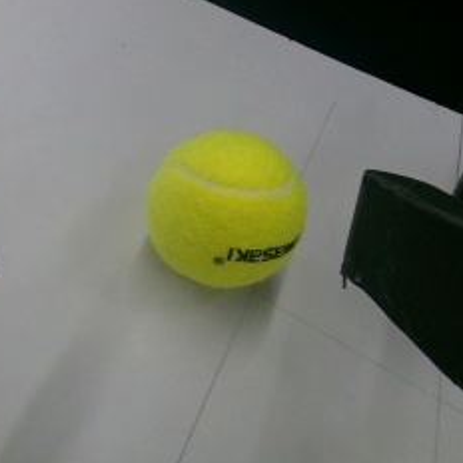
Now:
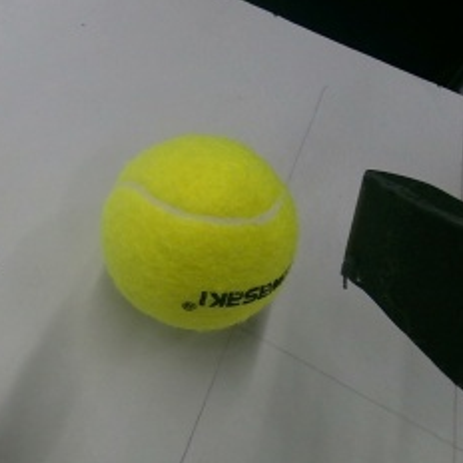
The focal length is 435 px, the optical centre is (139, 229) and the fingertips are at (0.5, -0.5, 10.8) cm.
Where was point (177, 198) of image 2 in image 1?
[212, 174]
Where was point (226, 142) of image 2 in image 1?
[250, 135]
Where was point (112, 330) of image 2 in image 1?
[151, 291]
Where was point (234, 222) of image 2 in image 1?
[256, 193]
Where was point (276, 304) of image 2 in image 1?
[288, 278]
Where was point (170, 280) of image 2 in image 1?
[205, 238]
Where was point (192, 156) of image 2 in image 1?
[223, 144]
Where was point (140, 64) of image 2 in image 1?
[172, 79]
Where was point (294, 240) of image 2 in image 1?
[303, 213]
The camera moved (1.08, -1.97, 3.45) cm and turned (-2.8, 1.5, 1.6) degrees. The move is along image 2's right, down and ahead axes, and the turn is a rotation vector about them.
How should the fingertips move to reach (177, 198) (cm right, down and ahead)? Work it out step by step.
Match in image 1: (212, 174)
Lens distortion: small
Corrected for the turn = (212, 174) rotated by (2.8, -1.5, -1.6) degrees = (199, 151)
Disparity in y = 151 − 198 = -47 px
Pixels from centre = 151 − 229 = -78 px
Depth = (focal length × move down − pixels from centre × move ahead) ÷ disparity = (435 × (-1.97) − (-78) × 3.45) ÷ (-47) = (-856.95 − (-269.1)) ÷ (-47) = -587.85 ÷ (-47) = 12.5 cm
Right of the camera = (x − centre x) × depth ÷ focal length = (177 − 139) × 12.5 ÷ 435 = 1.1 cm
Down from the camera = (y − centre y) × depth ÷ focal length = (198 − 229) × 12.5 ÷ 435 = -0.9 cm
Offset = (right, down, depth) − fingertips = (1.1, -0.9, 12.5) − (0.5, -0.5, 10.8) = (0.6, -0.4, 1.7) cm
Between the fingers? no
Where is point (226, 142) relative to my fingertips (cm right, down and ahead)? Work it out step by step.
Match in image 1: (250, 135)
Lens distortion: small
Corrected for the turn = (250, 135) rotated by (2.8, -1.5, -1.6) degrees = (236, 110)
Disparity in y = 110 − 142 = -32 px
Pixels from centre = 110 − 229 = -119 px
Depth = (focal length × move down − pixels from centre × move ahead) ÷ disparity = (435 × (-1.97) − (-119) × 3.45) ÷ (-32) = (-856.95 − (-410.55)) ÷ (-32) = -446.4 ÷ (-32) = 13.9 cm
Right of the camera = (x − centre x) × depth ÷ focal length = (226 − 139) × 13.9 ÷ 435 = 2.8 cm
Down from the camera = (y − centre y) × depth ÷ focal length = (142 − 229) × 13.9 ÷ 435 = -2.8 cm
Offset = (right, down, depth) − fingertips = (2.8, -2.8, 13.9) − (0.5, -0.5, 10.8) = (2.3, -2.3, 3.1) cm
Between the fingers? no
